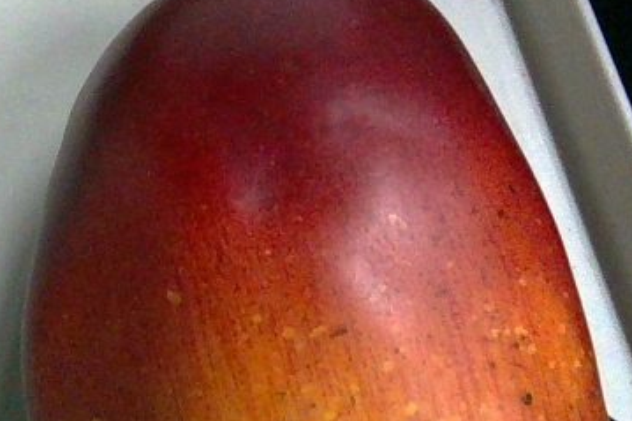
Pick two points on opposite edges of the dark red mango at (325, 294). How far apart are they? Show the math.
Physical size ≈ 5.4 cm
Opposite edges: (36, 294), (576, 294)
Size in pixels = 576 - 36 = 540 px
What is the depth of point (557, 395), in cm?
6.4
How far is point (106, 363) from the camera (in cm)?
6.5
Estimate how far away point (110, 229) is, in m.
0.07
